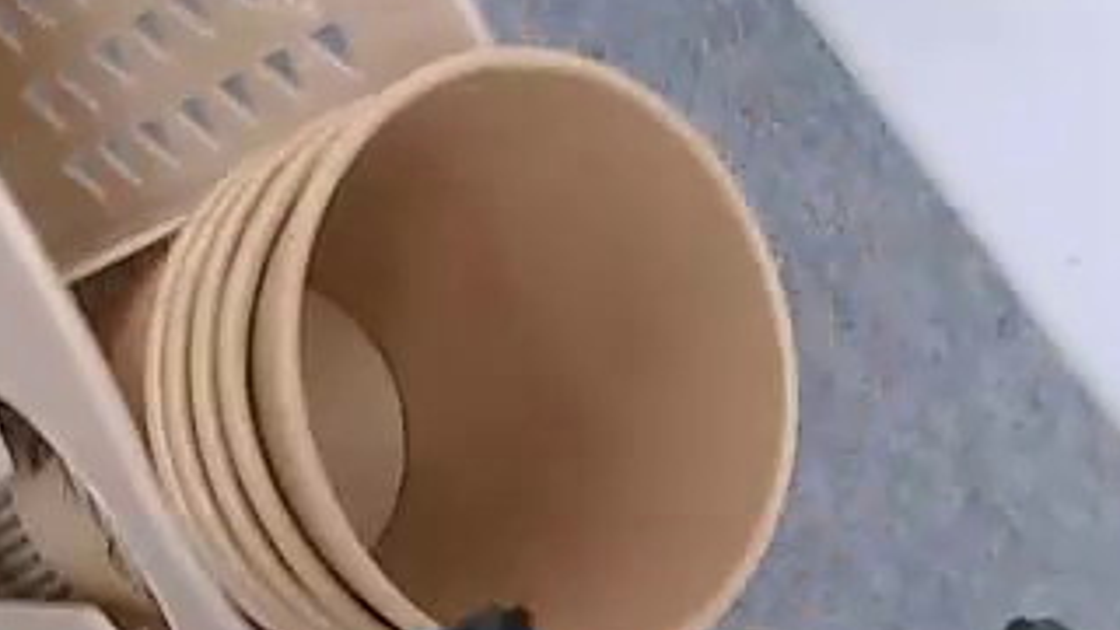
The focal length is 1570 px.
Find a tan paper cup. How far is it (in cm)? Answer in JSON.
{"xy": [544, 246], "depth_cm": 23.0}
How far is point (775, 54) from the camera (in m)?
0.516
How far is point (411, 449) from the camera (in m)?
0.273
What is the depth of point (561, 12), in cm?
45.6
